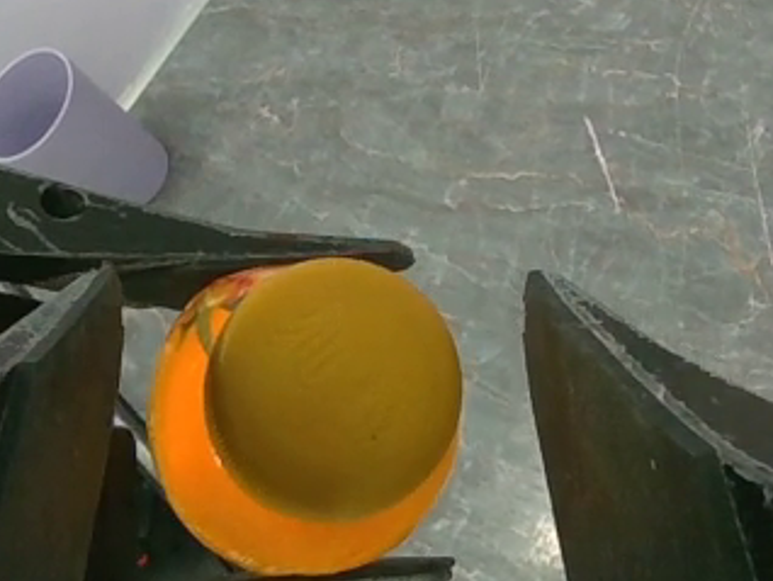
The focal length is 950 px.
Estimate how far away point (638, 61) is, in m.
0.59
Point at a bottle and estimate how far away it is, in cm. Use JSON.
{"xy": [309, 382], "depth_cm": 15.7}
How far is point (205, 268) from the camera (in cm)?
20.5
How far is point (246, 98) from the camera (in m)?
0.73
